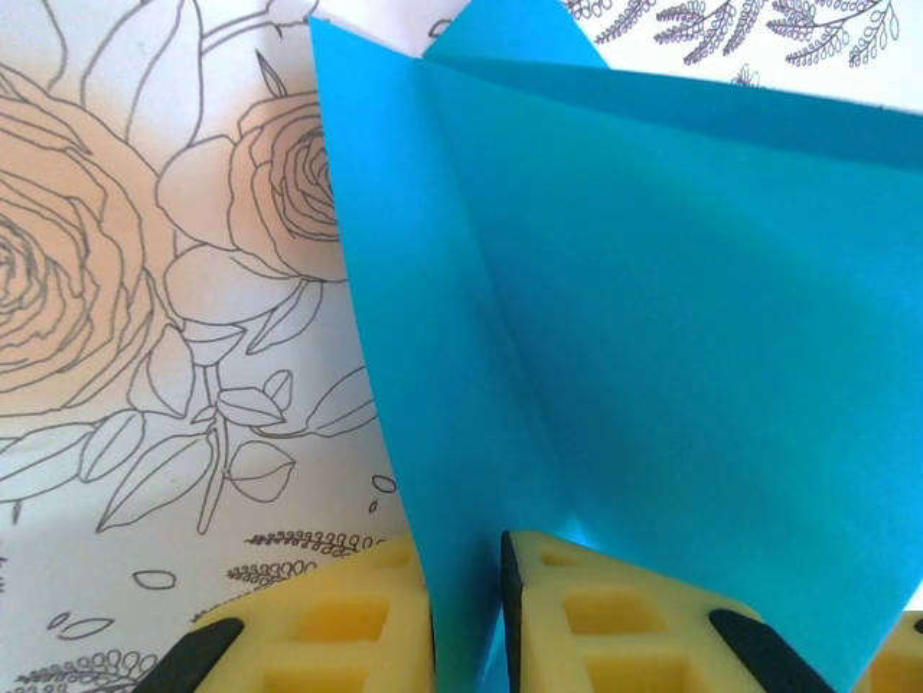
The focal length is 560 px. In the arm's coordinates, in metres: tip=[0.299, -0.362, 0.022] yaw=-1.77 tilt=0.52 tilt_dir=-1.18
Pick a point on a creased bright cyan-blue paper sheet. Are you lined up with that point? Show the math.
Creased bright cyan-blue paper sheet: pixel (639, 288)
Spot straight below the gripper: (477, 553)
Gap right in the picture ≈ 0.015 m
Gap up in the picture ≈ 0.044 m
Picture right, in the arm's axes = (cos(yaw), sin(yaw)) = (cos(-1.77), sin(-1.77)) = (-0.198, -0.980)
Picture up, in the arm's axes = (-sin(yaw), cos(yaw)) = (0.980, -0.198)
Move = gap right × picture right + gap up × picture up = 0.015 × (-0.198, -0.980) + 0.044 × (0.980, -0.198) = (0.040, -0.023) m
Goal = tip + move = (0.299, -0.362) + (0.040, -0.023) = (0.339, -0.385) m
Distance to move = √(0.040² + (-0.023)²) = 0.046 m
Lined up (within 0.02 m)? 0.046 ≥ 0.02, so no
